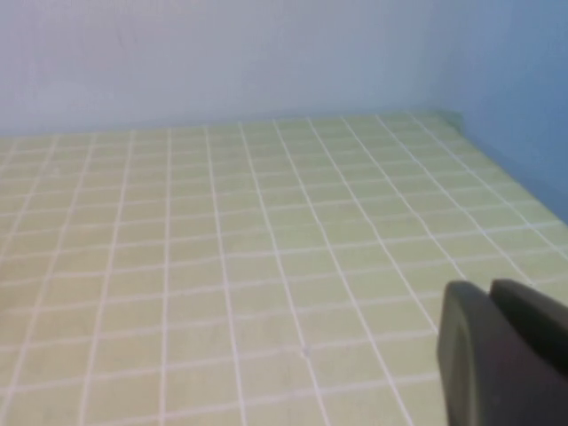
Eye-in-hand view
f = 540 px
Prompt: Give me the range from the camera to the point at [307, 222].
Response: 20.6 inches

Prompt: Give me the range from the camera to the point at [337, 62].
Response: 28.8 inches

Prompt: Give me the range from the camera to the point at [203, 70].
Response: 28.1 inches

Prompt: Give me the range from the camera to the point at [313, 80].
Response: 29.2 inches

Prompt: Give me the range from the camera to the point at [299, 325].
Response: 15.9 inches

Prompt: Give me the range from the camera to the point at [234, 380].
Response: 14.2 inches

